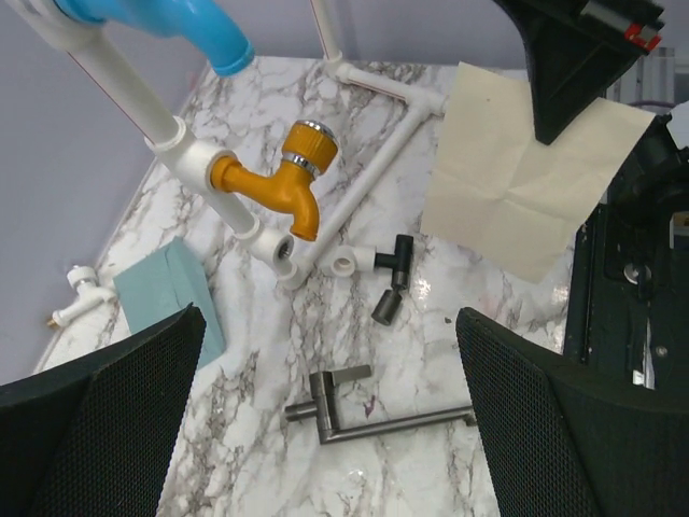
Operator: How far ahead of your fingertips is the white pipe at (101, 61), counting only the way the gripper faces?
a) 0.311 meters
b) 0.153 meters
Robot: b)
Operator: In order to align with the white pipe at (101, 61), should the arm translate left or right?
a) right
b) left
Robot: b)
